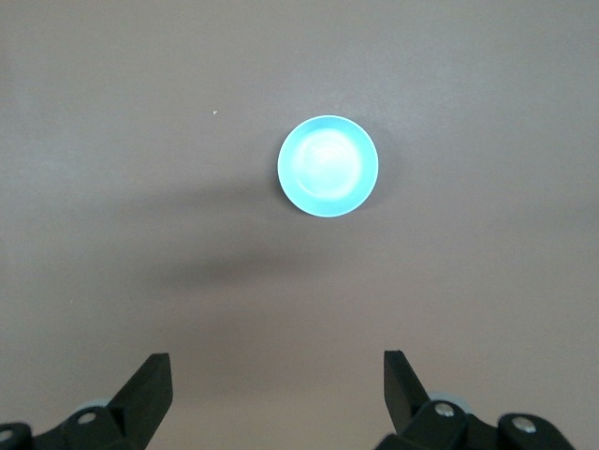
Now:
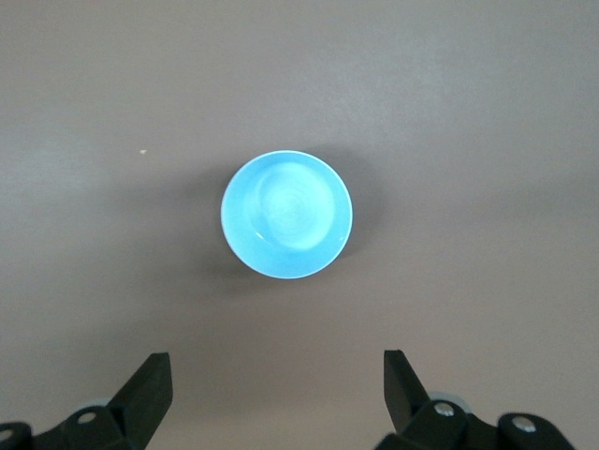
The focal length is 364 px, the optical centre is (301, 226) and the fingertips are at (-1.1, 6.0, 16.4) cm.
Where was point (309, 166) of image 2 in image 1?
[346, 131]
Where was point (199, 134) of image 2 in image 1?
[261, 102]
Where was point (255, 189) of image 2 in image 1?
[302, 148]
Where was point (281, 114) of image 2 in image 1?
[326, 90]
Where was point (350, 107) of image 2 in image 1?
[380, 89]
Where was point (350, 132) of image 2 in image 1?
[379, 109]
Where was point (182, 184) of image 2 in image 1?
[245, 140]
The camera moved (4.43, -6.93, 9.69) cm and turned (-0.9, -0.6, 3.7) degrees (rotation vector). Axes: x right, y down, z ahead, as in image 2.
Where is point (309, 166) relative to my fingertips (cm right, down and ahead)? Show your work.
In image 1: (346, 131)
Lens distortion: small
Without the rotation = (346, 131) rotated by (0.9, 0.6, -3.7) degrees = (344, 122)
Disparity in y = 122 - 166 = -44 px
Pixels from centre = 122 - 226 = -104 px
Depth = (focal length * move down - pixels from centre * move ahead) / disparity = (364 * (-6.93) - (-104) * 9.69) / (-44) = (-2522.52 - (-1007.76)) / (-44) = -1514.76 / (-44) = 34.4 cm
Right of the camera = (x - centre x) * depth / focal length = (309 - 301) * 34.4 / 364 = 0.8 cm
Down from the camera = (y - centre y) * depth / focal length = (166 - 226) * 34.4 / 364 = -5.7 cm
From the fingertips = (right, down, depth) - fingertips = (0.8, -5.7, 34.4) - (-1.1, 6.0, 16.4) = (1.9, -11.7, 18.0) cm
Would closing now pinch that exact spot? no
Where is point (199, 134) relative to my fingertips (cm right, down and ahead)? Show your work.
In image 1: (261, 102)
Lens distortion: small
Without the rotation = (261, 102) rotated by (0.9, 0.6, -3.7) degrees = (257, 98)
Disparity in x = 257 - 199 = 58 px
Pixels from centre = 257 - 301 = -44 px
Depth = (focal length * move right - pixels from centre * move ahead) / disparity = (364 * 4.43 - (-44) * 9.69) / 58 = (1612.52 - (-426.36)) / 58 = 2038.88 / 58 = 35.2 cm
Right of the camera = (x - centre x) * depth / focal length = (199 - 301) * 35.2 / 364 = -9.9 cm
Down from the camera = (y - centre y) * depth / focal length = (134 - 226) * 35.2 / 364 = -8.9 cm
From the fingertips = (right, down, depth) - fingertips = (-9.9, -8.9, 35.2) - (-1.1, 6.0, 16.4) = (-8.8, -14.9, 18.8) cm
Would closing now pinch that exact spot? no
